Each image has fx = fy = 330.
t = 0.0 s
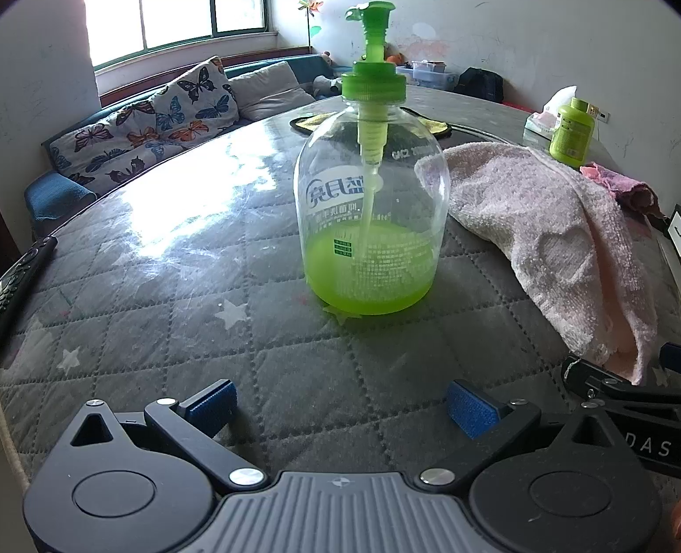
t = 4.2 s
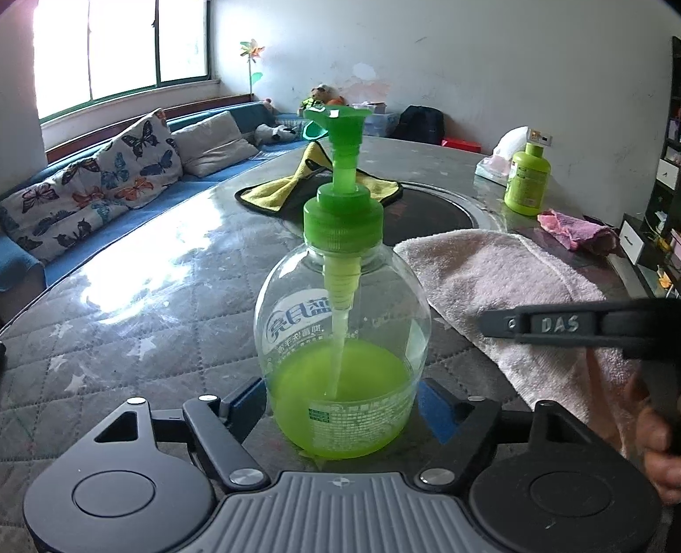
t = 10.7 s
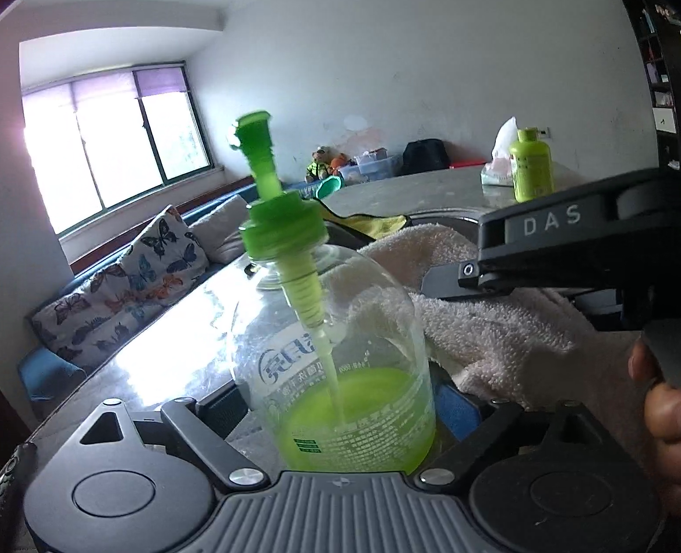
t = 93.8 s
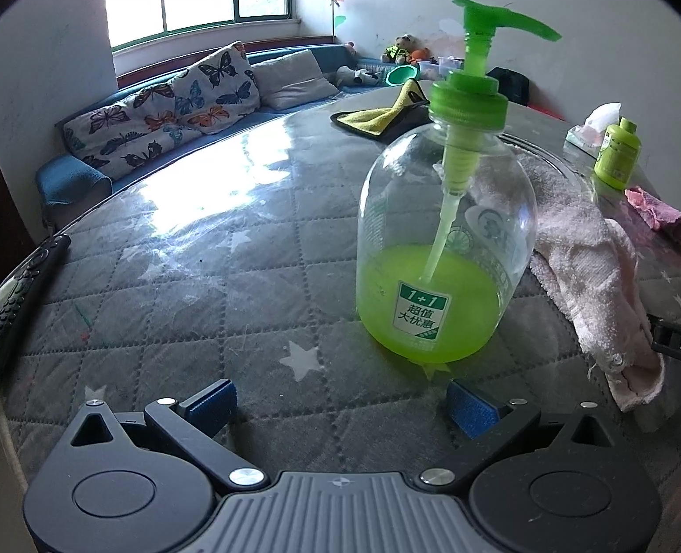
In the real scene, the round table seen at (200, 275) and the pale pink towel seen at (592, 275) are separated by 26 cm, point to point.
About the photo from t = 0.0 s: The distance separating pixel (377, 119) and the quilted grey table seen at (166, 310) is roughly 17 cm.
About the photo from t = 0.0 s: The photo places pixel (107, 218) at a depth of 31 cm.
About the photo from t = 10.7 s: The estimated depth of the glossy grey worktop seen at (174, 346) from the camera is 34 cm.
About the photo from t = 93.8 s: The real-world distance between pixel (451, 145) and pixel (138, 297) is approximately 22 cm.
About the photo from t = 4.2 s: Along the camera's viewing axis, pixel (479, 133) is 211 cm out.
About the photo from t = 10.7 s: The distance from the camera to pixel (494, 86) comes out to 185 cm.
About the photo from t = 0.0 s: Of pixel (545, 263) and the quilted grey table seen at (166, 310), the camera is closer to pixel (545, 263).
